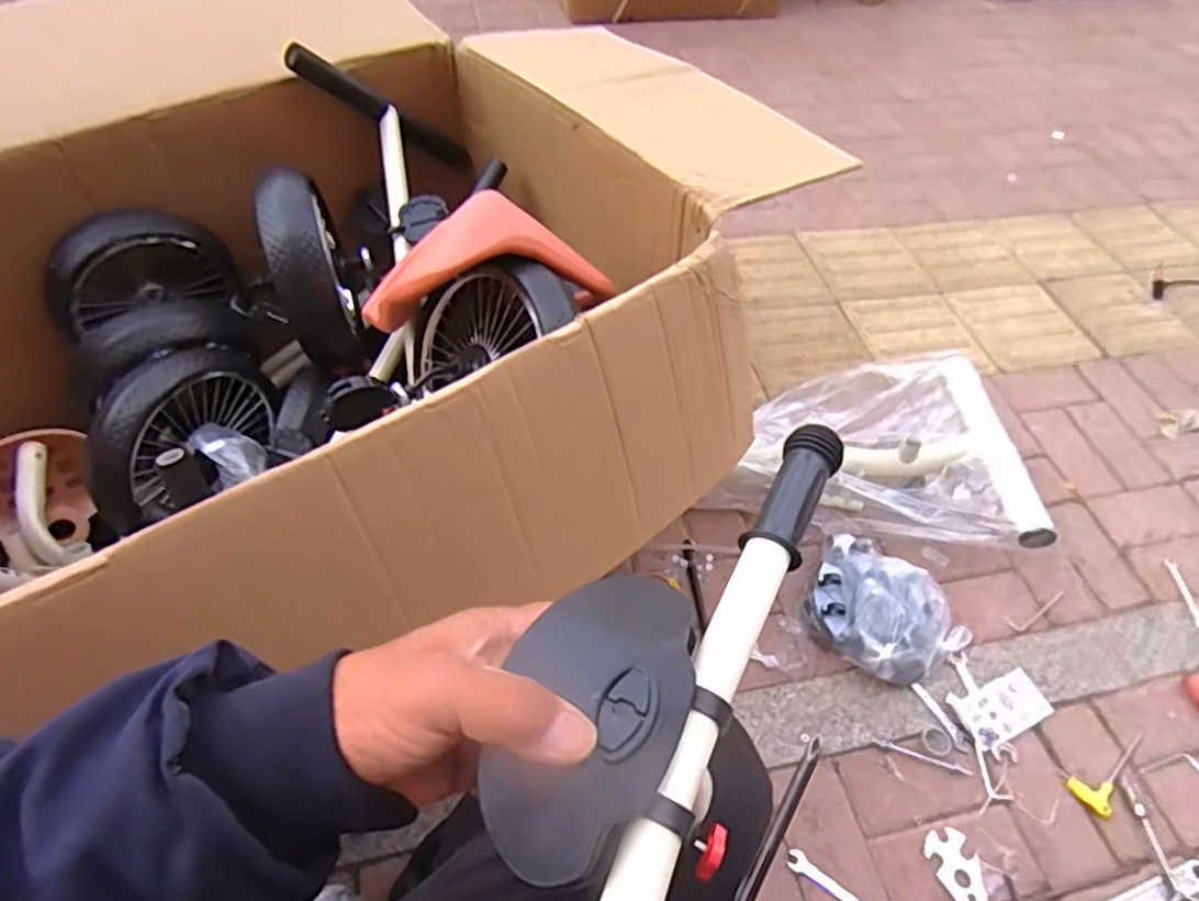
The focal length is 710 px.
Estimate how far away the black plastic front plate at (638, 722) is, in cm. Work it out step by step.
Edge pixels: (635, 574), (530, 885)
Real size ~ 13.0 cm
Size in pixels = sqrt((635 - 530)**2 + (885 - 574)**2) = 328 px
Distance = focal length * real size / size in pixels = 710 * 13.0 / 328 = 28.1 cm
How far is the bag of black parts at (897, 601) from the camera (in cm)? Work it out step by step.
Edge pixels: (820, 562), (969, 642)
Real size ~ 24.3 cm
Size in pixels = sqrt((969 - 820)**2 + (642 - 562)**2) = 169 px
Distance = focal length * real size / size in pixels = 710 * 24.3 / 169 = 102.1 cm
